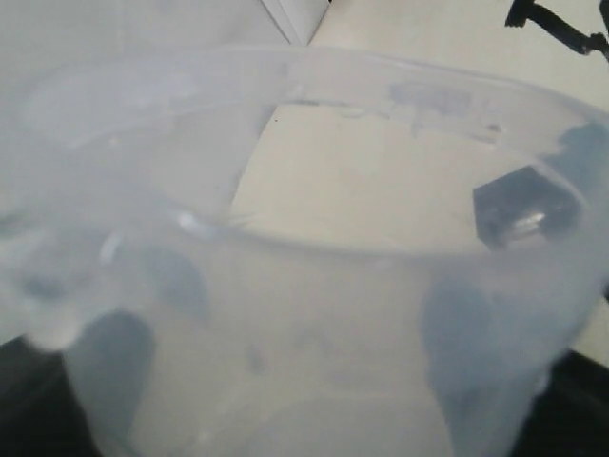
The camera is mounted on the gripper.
nearer of pixel (246, 29) and pixel (143, 14) - pixel (143, 14)
pixel (24, 26) observed depth - 438 millimetres
pixel (88, 15) depth estimate - 494 millimetres
point-to-point distance pixel (111, 20)–pixel (88, 15) - 29 millimetres
range to pixel (111, 20) - 518 millimetres
farthest of pixel (138, 40) and pixel (59, 40) - pixel (138, 40)
estimated 3D distance, pixel (246, 29) to pixel (143, 14) - 182 millimetres
